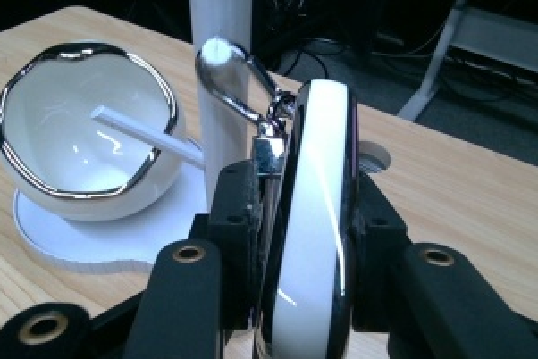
(1) So how far away from us is the white bowl in this picture in cm? Round it. Leave out the unit.
Solution: 32
(2) Hey, how wide's the white bowl in cm? Round it. Leave out the unit.
Solution: 13
